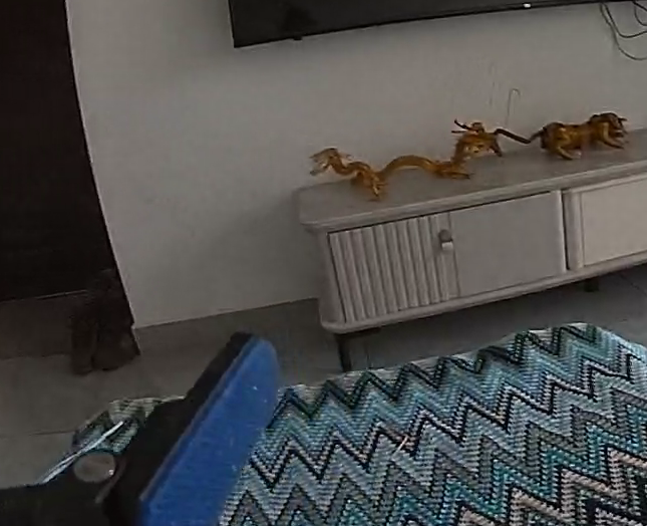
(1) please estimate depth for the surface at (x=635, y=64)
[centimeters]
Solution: 160.5
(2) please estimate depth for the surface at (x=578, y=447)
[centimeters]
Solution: 47.1
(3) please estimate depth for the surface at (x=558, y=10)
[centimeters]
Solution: 154.0
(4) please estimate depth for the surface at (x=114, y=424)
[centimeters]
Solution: 63.8
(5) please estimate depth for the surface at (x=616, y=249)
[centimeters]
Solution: 150.6
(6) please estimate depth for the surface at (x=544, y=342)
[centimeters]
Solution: 62.7
